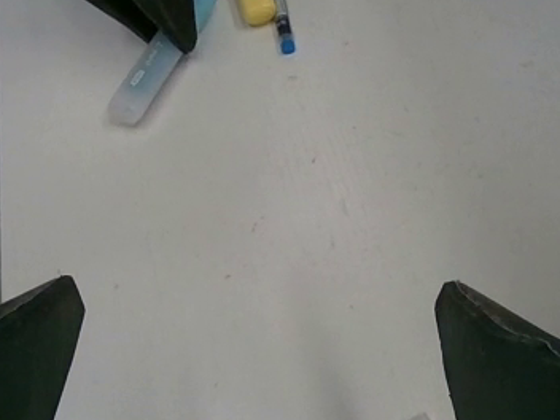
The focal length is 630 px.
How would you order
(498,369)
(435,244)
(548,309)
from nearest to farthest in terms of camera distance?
1. (498,369)
2. (548,309)
3. (435,244)

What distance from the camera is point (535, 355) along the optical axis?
0.318 ft

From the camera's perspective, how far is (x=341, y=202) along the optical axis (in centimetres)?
36.8

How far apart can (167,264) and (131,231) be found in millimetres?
34

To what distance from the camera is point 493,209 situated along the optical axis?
35.4cm

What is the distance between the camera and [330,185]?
37.4 centimetres

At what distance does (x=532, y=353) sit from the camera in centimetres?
9.8

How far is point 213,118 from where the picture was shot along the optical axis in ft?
1.342

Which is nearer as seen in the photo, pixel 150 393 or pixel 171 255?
pixel 150 393

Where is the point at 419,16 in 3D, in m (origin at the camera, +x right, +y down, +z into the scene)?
(0.095, -0.132, 0.428)

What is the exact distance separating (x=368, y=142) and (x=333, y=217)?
0.056 meters

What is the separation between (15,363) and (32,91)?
0.367 metres

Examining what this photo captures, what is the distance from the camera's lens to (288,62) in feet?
1.388

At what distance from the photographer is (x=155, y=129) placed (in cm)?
41.1

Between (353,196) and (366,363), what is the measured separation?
10.0cm

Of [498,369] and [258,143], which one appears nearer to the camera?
[498,369]

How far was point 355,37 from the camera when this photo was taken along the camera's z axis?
1.399 ft

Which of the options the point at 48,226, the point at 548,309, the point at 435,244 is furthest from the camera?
the point at 48,226

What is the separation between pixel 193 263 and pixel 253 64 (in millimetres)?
148

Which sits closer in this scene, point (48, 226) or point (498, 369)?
point (498, 369)

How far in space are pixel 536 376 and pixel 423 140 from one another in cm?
29.9

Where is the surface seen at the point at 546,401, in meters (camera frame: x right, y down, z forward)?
(0.039, 0.028, 0.090)

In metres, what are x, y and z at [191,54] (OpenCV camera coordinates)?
(-0.061, -0.108, 0.437)
